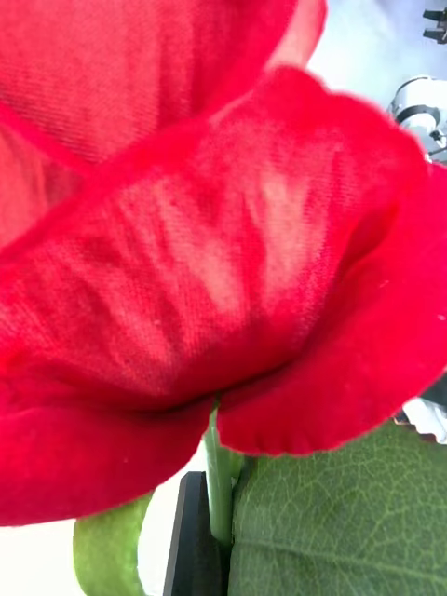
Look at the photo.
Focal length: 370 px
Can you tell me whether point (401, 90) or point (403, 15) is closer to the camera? Point (401, 90).
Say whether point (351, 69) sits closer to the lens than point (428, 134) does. No.
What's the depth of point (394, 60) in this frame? 2.60 m.
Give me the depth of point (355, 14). 2.34 m.
